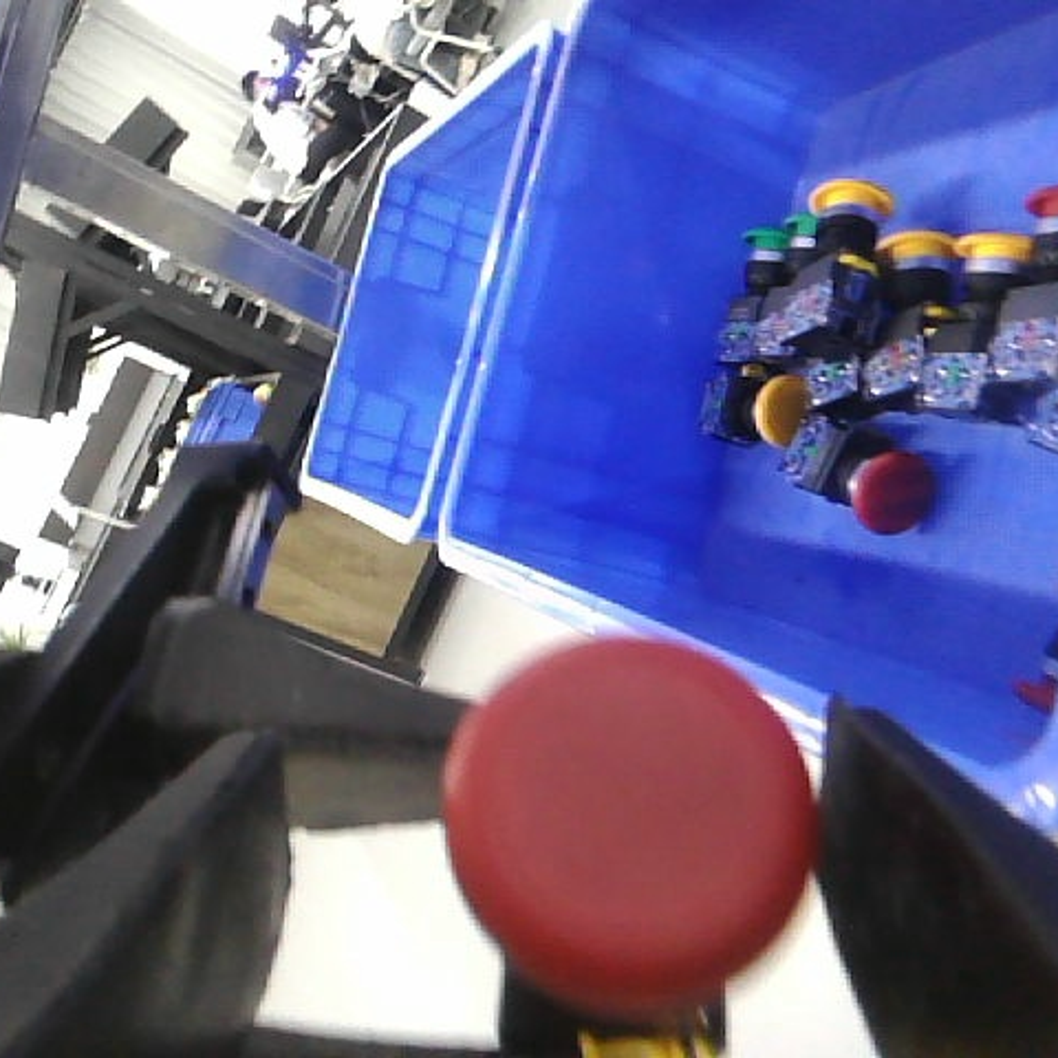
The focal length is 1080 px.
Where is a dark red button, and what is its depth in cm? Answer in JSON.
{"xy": [895, 483], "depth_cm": 48.3}
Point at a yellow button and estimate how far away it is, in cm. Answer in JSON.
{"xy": [783, 402], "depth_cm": 56.4}
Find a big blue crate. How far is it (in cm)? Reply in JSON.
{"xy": [455, 181], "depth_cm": 100.6}
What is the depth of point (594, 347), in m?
0.610
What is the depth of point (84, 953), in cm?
7.4
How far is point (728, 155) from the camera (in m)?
0.633
